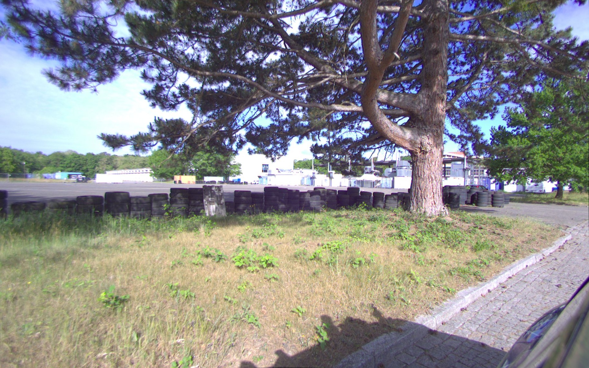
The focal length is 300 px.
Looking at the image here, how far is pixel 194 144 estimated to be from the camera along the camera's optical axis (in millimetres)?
8269

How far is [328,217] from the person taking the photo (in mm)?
9515

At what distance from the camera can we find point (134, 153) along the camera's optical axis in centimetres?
786

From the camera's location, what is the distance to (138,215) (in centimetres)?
897

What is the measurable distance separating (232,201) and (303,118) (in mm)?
4144

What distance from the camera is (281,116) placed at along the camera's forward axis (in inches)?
563

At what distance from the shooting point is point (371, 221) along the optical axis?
8887 mm

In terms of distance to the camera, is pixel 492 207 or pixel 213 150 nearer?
pixel 213 150

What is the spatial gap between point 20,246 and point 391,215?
9.22 m

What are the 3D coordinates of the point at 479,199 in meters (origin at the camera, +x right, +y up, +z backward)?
(12.57, -1.22, -20.30)

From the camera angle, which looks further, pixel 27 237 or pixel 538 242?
pixel 538 242

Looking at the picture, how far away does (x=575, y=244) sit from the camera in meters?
7.91

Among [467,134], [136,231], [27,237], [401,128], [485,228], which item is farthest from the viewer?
[467,134]

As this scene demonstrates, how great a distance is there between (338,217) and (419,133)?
3.54 metres

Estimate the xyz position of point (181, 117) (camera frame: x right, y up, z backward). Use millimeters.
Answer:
(-3181, 1762, -8875)

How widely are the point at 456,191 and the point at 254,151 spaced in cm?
1277

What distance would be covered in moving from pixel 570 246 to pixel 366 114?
6.01 meters

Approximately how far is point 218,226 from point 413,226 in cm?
518

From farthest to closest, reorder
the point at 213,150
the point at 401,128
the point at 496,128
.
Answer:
1. the point at 496,128
2. the point at 213,150
3. the point at 401,128

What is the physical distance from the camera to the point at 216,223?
764 centimetres

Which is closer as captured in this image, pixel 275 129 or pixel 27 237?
pixel 27 237

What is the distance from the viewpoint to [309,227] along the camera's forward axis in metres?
7.40

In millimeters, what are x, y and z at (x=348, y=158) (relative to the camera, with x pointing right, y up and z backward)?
(3149, 1188, -16677)
